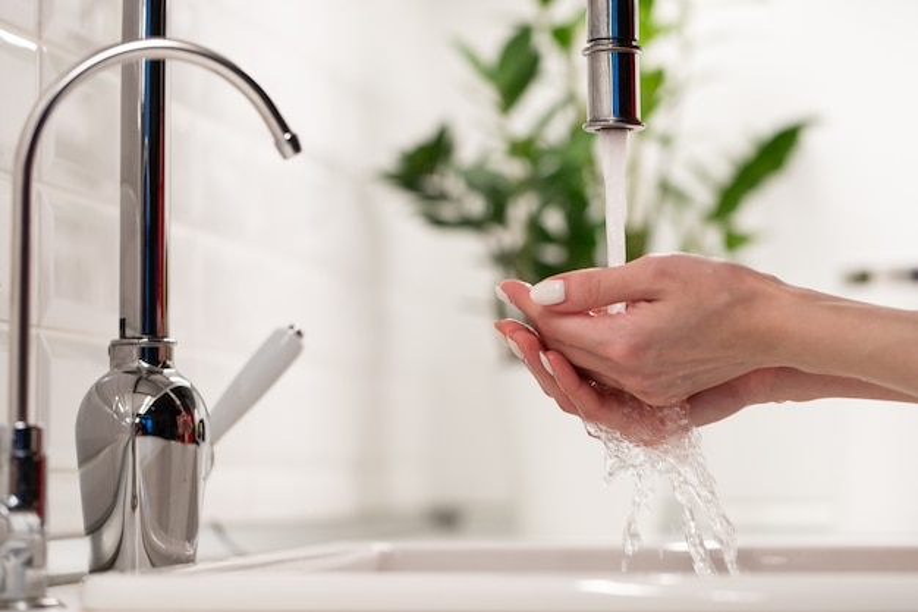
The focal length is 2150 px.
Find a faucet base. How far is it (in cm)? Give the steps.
Position in the image: (141, 460)
Edge pixels: (141, 568), (144, 339)
Apparent span = sqrt((144 - 141)^2 + (568 - 339)^2) = 229 px
Actual span ≈ 13.1 cm
Depth = focal length * actual span / apparent span = 2150 * 13.1 / 229 = 123.0 cm
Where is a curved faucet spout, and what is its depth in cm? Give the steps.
Position in the image: (30, 159)
Edge pixels: (9, 408), (194, 44)
Apparent span = sqrt((194 - 9)^2 + (408 - 44)^2) = 408 px
Actual span ≈ 20.9 cm
Depth = focal length * actual span / apparent span = 2150 * 20.9 / 408 = 110.1 cm
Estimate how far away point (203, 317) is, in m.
1.682
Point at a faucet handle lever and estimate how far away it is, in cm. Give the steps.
Position in the image: (255, 379)
Edge pixels: (211, 442), (296, 329)
Apparent span = sqrt((296 - 211)^2 + (442 - 329)^2) = 141 px
Actual span ≈ 9.1 cm
Depth = focal length * actual span / apparent span = 2150 * 9.1 / 141 = 138.8 cm
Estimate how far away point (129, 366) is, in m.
1.258
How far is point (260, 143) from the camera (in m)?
1.836
